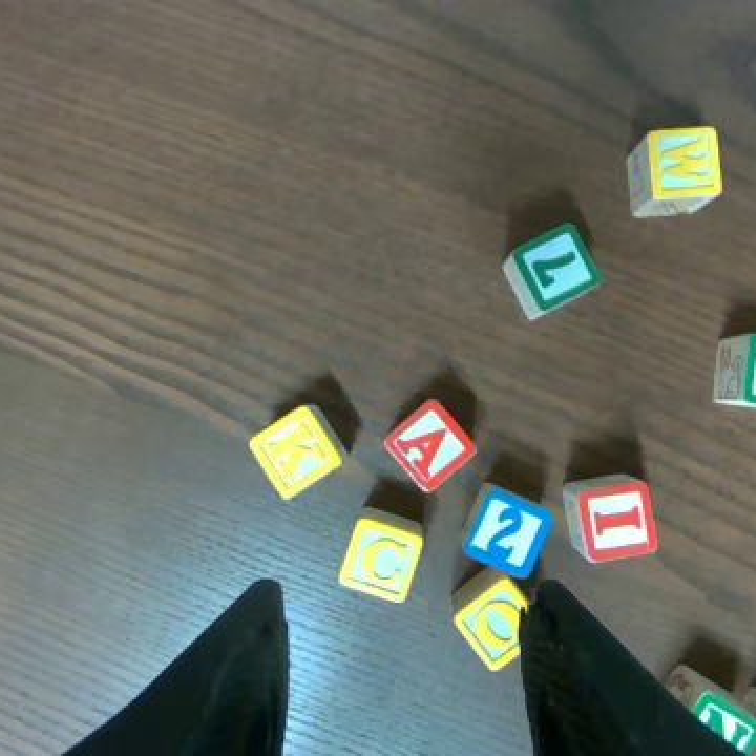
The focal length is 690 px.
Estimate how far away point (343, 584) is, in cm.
29.0
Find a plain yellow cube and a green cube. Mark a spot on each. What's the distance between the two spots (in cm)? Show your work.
Plain yellow cube: pixel (490, 601), depth ~ 28.8 cm
Green cube: pixel (551, 271), depth ~ 29.2 cm
Offset in the image plane ~ 14.2 cm
Depth offset = 29.2 - 28.8 = 0.4 cm
Total distance = sqrt(offset in the image plane**2 + depth offset**2) = sqrt(14.2**2 + 0.4**2) = 14.2 cm
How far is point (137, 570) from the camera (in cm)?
32.1
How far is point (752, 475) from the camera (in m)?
0.32
